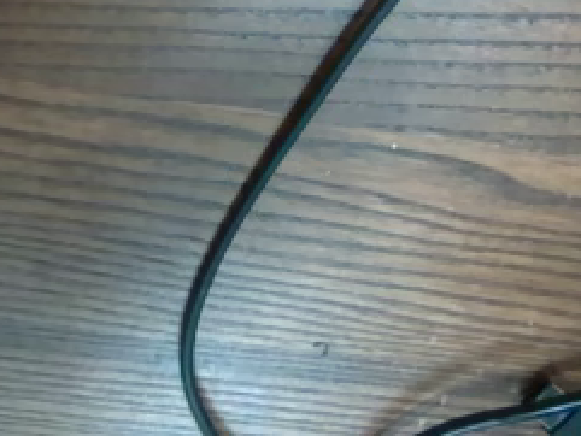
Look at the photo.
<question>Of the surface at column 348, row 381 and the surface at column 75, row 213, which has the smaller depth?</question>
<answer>surface at column 75, row 213</answer>
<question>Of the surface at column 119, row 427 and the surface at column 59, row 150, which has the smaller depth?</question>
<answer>surface at column 59, row 150</answer>
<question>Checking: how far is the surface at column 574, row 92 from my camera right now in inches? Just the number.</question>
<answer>8.7</answer>
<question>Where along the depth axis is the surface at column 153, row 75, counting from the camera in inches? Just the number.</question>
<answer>8.0</answer>
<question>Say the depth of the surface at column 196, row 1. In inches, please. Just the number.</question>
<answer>7.7</answer>
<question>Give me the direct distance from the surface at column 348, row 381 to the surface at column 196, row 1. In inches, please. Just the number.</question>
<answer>4.9</answer>
